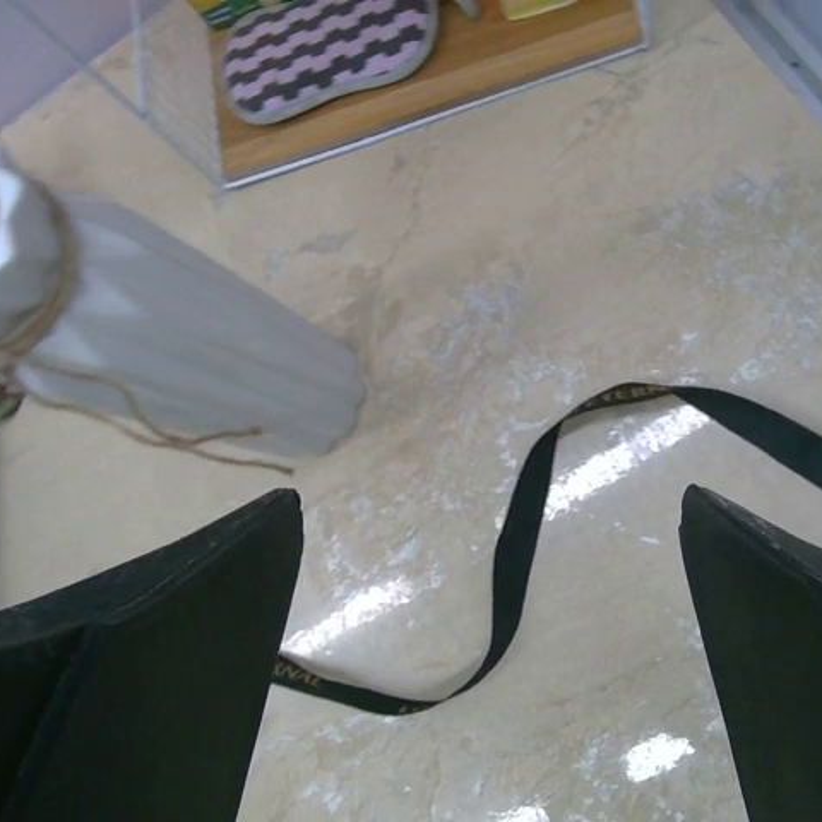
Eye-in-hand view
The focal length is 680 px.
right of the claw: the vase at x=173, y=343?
Nope
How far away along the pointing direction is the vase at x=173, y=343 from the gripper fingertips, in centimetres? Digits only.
10.5
